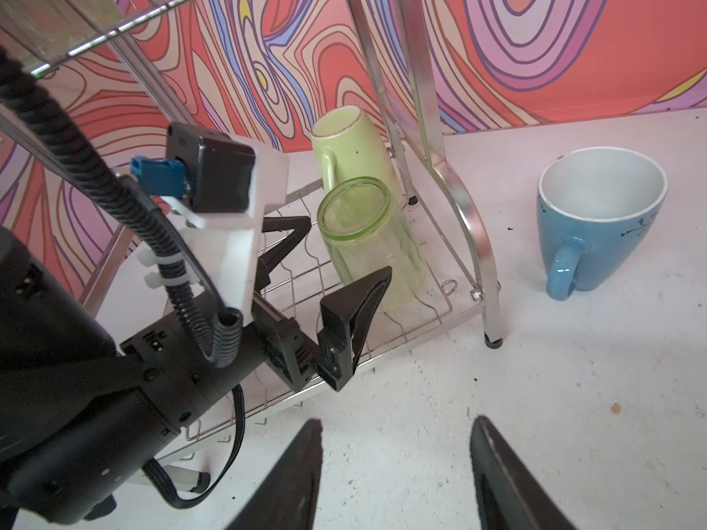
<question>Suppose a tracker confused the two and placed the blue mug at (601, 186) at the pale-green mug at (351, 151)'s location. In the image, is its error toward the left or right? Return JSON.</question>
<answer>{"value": "left"}</answer>
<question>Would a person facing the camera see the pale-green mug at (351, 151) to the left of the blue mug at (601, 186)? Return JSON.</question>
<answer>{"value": "no"}</answer>
